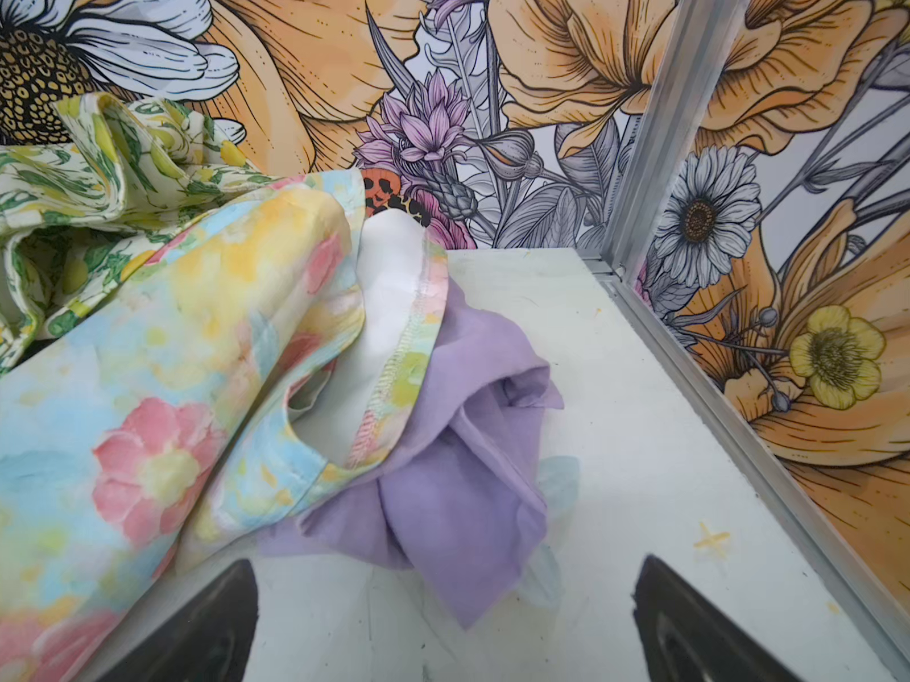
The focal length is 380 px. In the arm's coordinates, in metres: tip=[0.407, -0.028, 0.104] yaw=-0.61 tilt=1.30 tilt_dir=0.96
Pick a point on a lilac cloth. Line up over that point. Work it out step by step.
Lilac cloth: at (447, 512)
Where the gripper would land: (434, 673)
Error right in the picture ≈ 0.004 m
Error up in the picture ≈ 0.042 m
Picture right, in the arm's axes = (cos(yaw), sin(yaw)) = (cos(-0.61), sin(-0.61)) = (0.820, -0.573)
Picture up, in the arm's axes = (-sin(yaw), cos(yaw)) = (0.573, 0.820)
Move = error right × picture right + error up × picture up = 0.004 × (0.820, -0.573) + 0.042 × (0.573, 0.820) = (0.027, 0.032) m
Goal = tip + move = (0.407, -0.028) + (0.027, 0.032) = (0.434, 0.004) m
Distance to move = √(0.027² + 0.032²) = 0.042 m
Lined up to begin with (within 0.02 m)? 0.042 ≥ 0.02, so no
